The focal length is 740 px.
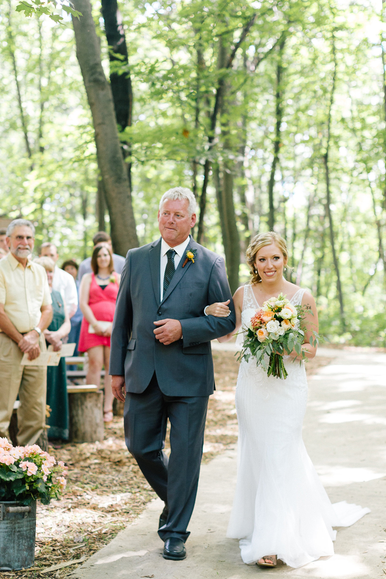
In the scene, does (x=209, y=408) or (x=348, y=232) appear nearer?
(x=209, y=408)

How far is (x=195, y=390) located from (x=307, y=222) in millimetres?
29071

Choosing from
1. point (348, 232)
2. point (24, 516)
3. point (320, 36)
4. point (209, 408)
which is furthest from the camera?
point (348, 232)

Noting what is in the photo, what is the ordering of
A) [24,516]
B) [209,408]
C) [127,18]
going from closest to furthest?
[24,516] < [209,408] < [127,18]

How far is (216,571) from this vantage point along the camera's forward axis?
4.61 metres

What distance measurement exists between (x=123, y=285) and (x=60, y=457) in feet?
10.9

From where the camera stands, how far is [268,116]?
977 inches

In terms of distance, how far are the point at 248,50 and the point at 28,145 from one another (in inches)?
341

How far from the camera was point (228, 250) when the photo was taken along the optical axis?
58.4 ft

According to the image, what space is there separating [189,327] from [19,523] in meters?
1.62

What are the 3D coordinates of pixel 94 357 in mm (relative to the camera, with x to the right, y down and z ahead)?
(-1248, 857, 9309)

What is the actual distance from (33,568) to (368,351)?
17.0 m

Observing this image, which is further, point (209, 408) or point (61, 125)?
point (61, 125)

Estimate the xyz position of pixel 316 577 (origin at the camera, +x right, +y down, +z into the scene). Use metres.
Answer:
(0.75, 1.74, 4.46)

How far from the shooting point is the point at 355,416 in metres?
10.3

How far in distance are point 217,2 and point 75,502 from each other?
27.7 ft

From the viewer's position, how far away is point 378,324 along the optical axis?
2362 cm

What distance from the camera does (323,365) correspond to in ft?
54.5

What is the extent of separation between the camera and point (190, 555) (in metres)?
4.88

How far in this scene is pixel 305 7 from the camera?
42.4ft

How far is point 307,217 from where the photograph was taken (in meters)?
33.1

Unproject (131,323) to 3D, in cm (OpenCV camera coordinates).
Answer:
(-44, 24, 519)
